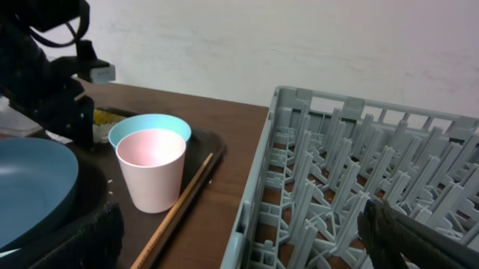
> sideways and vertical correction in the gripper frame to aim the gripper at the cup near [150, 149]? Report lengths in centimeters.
Left 10.9 cm and down 7.3 cm.
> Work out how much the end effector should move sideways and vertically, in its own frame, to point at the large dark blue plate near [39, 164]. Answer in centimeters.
Left 26.7 cm and down 10.0 cm.
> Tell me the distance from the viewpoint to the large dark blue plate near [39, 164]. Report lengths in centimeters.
Roughly 32.3 cm.
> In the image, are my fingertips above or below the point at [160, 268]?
Above.
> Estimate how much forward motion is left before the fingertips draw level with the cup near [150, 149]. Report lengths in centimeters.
Roughly 19.5 cm.
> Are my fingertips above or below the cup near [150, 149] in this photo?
Below.
